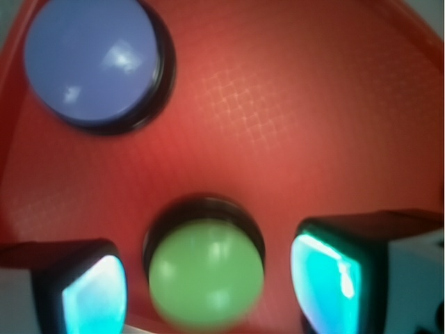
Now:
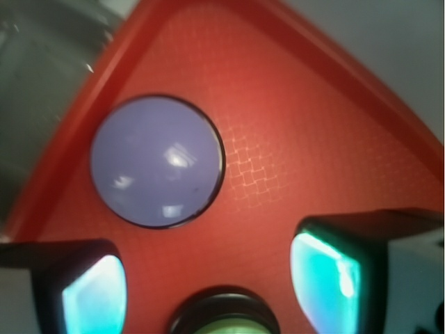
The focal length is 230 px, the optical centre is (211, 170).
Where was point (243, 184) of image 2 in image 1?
[193, 87]
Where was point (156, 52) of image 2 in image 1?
out of view
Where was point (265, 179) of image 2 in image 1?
[216, 78]
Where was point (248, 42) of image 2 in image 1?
out of view
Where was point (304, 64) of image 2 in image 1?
out of view
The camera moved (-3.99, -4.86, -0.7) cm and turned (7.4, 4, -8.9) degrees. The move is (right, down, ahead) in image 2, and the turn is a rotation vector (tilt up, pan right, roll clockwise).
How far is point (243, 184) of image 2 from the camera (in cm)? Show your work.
Match in image 1: (193, 87)
Lens distortion: small
Corrected for the turn = (193, 87) rotated by (-7.4, -4, 8.9) degrees = (188, 116)
Shift in y = 116 - 184 = -68 px
Pixels from centre = 116 - 170 = -54 px
Depth = (focal length · move down - pixels from centre · move ahead) / shift = (230 · (-4.86) - (-54) · (-0.7)) / (-68) = (-1117.8 - 37.8) / (-68) = -1155.6 / (-68) = 17.0 cm
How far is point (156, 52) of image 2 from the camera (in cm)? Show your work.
Match in image 1: out of view, so can't triangulate
Estimated depth ≈ 15.5 cm
